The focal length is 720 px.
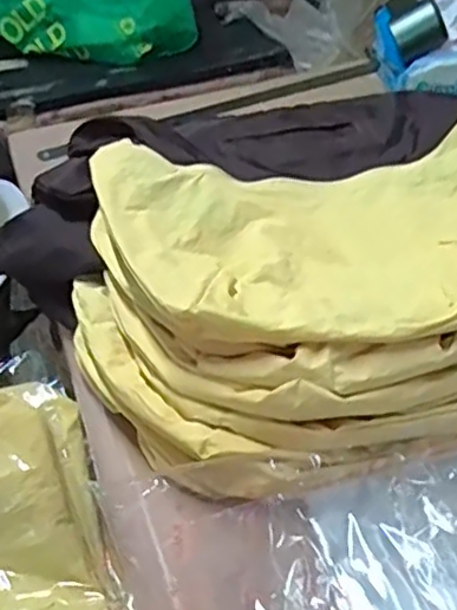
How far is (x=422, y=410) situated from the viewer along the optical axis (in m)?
0.504

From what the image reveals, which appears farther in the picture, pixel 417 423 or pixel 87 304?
pixel 87 304

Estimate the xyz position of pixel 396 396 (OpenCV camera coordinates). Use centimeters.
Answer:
(11.5, 6.3, 48.8)

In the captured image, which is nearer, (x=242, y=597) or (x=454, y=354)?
(x=242, y=597)

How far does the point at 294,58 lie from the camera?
52.09 inches

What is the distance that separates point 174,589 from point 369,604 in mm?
123

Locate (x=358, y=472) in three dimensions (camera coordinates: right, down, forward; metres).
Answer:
(0.094, 0.120, 0.508)

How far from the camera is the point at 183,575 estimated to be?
0.442 metres

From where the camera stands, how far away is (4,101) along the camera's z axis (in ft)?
4.033

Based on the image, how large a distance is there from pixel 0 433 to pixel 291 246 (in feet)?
0.983

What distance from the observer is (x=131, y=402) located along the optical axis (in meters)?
0.526

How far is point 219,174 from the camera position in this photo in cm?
64.0

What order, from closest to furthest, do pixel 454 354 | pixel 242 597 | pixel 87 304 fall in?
pixel 242 597 < pixel 454 354 < pixel 87 304

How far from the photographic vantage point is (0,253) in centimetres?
73.5

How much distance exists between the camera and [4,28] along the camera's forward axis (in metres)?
1.308

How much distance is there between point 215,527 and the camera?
460 mm

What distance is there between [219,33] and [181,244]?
0.914 metres

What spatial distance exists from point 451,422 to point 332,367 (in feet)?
0.383

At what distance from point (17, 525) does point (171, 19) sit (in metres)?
0.963

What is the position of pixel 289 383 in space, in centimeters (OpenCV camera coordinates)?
(4.0, 5.1, 46.7)

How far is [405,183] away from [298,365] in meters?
0.276

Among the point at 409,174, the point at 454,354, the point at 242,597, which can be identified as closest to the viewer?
the point at 242,597

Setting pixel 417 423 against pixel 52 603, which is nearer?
pixel 417 423
